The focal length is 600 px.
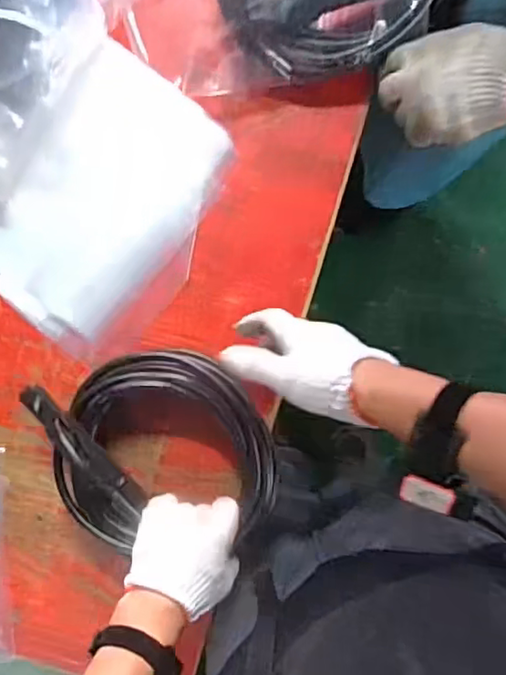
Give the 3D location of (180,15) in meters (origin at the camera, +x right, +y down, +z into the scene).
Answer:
(-0.082, -0.336, 0.670)

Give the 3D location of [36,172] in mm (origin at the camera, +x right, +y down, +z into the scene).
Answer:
(-245, -183, 665)

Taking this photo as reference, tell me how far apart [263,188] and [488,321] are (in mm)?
1144

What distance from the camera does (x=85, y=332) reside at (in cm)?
68.0

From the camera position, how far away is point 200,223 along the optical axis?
27.20 inches

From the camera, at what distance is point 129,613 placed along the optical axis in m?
0.524

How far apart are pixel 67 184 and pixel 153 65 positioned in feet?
0.506

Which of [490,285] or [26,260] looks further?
[490,285]

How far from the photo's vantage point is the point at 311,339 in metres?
0.554

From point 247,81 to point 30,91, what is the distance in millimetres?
230

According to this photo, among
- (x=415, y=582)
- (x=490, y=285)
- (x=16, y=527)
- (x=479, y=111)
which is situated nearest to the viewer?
(x=415, y=582)

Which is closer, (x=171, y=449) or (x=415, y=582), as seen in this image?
(x=415, y=582)

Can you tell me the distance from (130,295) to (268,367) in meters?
0.235

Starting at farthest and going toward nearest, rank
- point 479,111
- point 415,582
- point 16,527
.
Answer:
1. point 16,527
2. point 479,111
3. point 415,582

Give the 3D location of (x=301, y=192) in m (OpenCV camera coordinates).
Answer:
(0.048, -0.156, 0.695)

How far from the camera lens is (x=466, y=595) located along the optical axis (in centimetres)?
45.4

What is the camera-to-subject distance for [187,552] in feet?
1.858

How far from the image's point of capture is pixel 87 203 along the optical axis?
681mm

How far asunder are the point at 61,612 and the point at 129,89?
612 millimetres

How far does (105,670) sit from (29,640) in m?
0.250

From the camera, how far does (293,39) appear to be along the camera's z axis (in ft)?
2.122

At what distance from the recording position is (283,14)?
2.080 feet

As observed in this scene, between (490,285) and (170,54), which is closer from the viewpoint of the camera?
(170,54)
